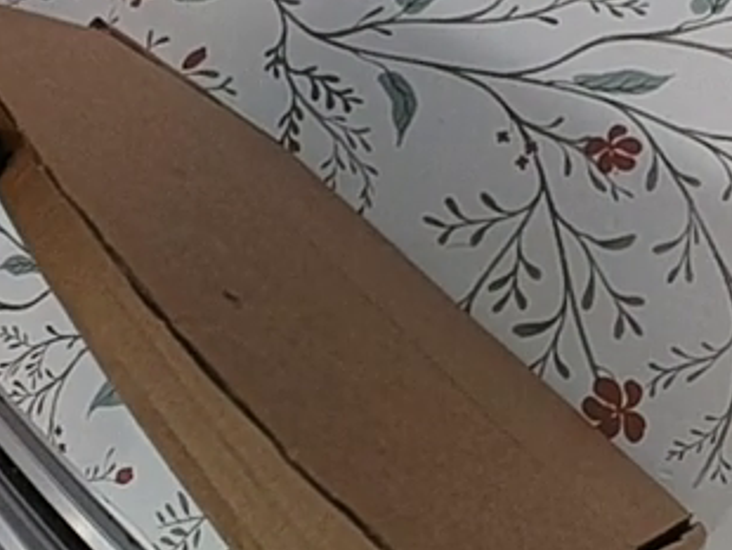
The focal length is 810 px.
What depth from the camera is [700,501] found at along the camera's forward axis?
0.626 feet

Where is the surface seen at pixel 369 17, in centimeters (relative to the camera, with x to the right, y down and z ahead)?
(0.0, -8.8, 26.8)

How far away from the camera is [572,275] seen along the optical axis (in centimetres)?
21.9

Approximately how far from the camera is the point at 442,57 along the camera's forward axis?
0.827 feet

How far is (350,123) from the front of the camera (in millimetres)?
261

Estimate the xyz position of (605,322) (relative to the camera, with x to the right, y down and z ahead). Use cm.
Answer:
(6.5, 1.3, 21.2)

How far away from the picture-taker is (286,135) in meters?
0.271

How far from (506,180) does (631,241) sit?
0.138ft

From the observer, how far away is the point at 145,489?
265 millimetres

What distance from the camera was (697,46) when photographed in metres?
0.217

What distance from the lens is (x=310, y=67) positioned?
0.274 metres

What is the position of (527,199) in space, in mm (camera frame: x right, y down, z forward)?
(47, -22, 229)

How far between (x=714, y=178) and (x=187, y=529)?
0.647 ft

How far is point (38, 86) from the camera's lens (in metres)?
0.162
